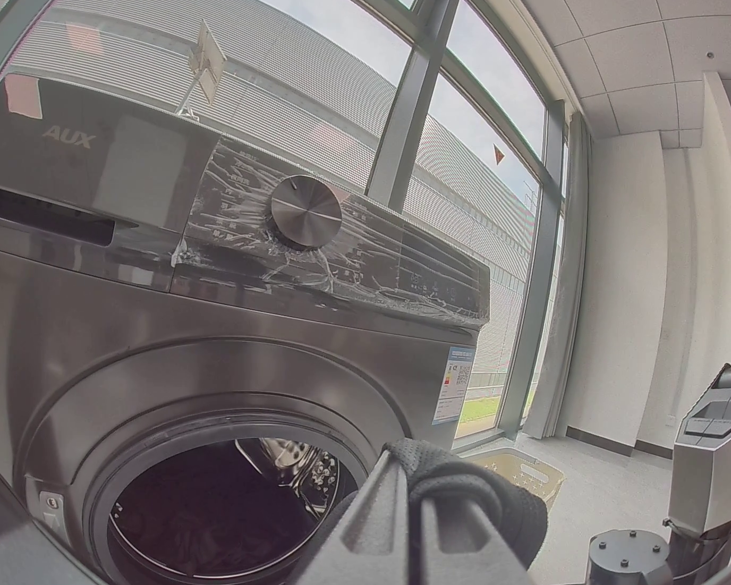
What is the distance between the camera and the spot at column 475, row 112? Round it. 134 centimeters
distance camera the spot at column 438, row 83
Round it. 115 centimeters
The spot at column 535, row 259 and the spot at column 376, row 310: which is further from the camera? the spot at column 535, row 259
